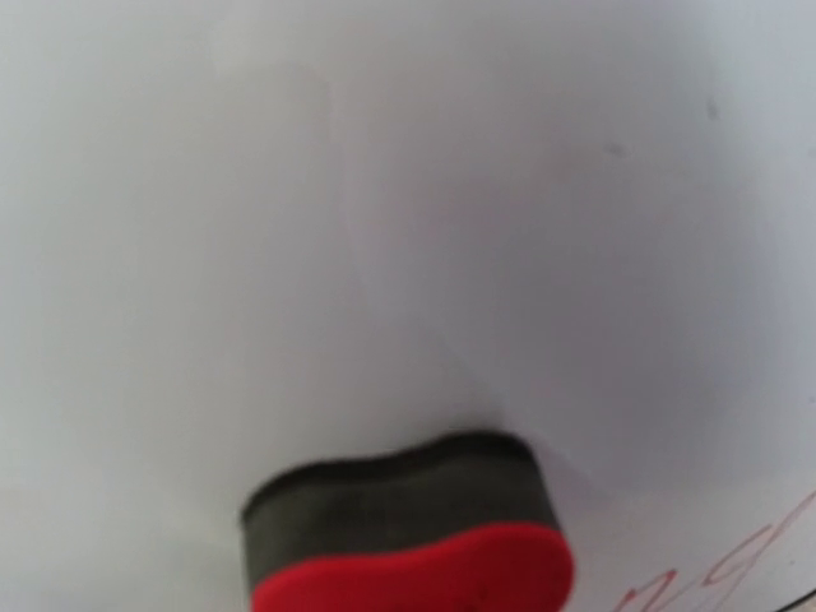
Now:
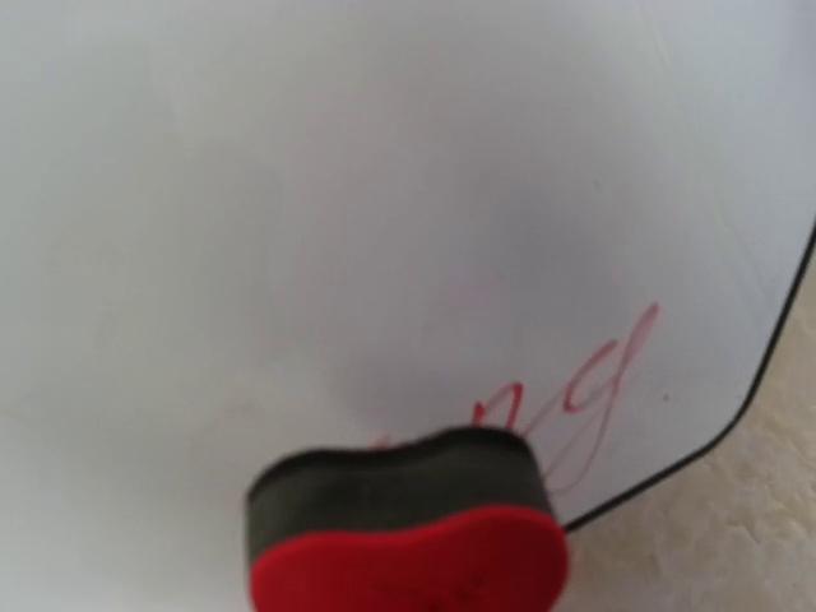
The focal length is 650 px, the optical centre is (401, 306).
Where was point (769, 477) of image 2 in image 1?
out of view
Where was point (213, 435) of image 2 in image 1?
hidden
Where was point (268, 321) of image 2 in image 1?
hidden
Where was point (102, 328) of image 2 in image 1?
hidden
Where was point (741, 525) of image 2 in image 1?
out of view
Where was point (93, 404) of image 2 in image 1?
hidden
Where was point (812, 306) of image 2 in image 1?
out of view
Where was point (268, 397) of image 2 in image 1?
hidden
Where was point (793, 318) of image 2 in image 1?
out of view
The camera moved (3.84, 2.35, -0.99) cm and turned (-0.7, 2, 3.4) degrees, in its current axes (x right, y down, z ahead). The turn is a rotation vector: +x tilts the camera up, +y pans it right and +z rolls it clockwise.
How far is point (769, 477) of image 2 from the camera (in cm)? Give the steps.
Same point in image 1: out of view, so can't triangulate
Estimated depth ≈ 31.1 cm
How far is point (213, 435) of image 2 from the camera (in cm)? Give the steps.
Same point in image 1: hidden, so can't triangulate
Estimated depth ≈ 12.5 cm
